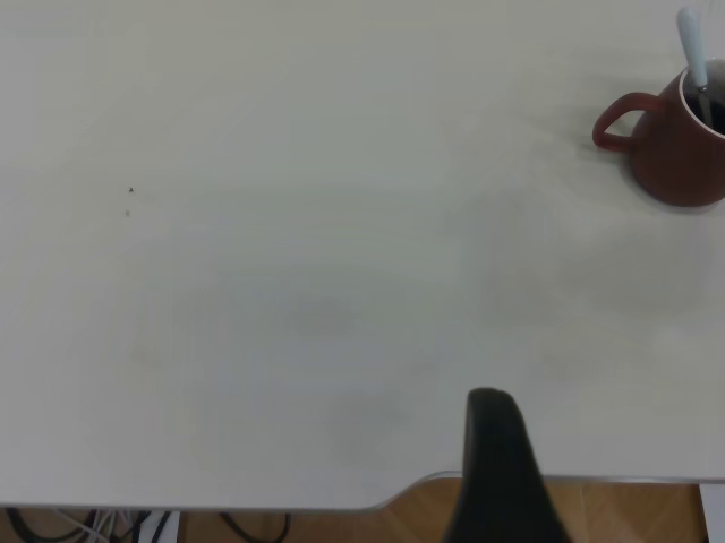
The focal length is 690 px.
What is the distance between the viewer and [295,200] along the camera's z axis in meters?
0.543

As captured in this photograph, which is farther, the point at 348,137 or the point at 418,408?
the point at 348,137

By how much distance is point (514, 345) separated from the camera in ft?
1.654

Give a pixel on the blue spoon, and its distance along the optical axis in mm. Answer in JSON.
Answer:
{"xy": [691, 44], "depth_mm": 490}

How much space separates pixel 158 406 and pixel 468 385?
212mm

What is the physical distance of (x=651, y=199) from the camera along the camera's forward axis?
0.570 m

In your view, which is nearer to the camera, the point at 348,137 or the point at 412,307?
the point at 412,307

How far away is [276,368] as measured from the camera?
483mm

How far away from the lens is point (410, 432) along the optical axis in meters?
0.470

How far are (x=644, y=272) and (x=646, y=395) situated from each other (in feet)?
0.327

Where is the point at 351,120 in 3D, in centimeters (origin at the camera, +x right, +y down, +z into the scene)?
(-1.5, -13.4, 58.1)

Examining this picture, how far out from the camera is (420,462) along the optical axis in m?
0.463

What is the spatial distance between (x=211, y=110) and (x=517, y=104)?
0.259 meters

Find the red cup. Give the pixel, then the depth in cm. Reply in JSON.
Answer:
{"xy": [679, 157], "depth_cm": 52.1}

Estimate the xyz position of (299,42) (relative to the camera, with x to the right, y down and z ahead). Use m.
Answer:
(-0.062, -0.210, 0.614)

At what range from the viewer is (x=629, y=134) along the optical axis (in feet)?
1.942

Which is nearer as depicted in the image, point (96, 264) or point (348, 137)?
point (96, 264)

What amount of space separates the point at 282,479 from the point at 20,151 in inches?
12.85

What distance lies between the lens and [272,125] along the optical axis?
57.3cm
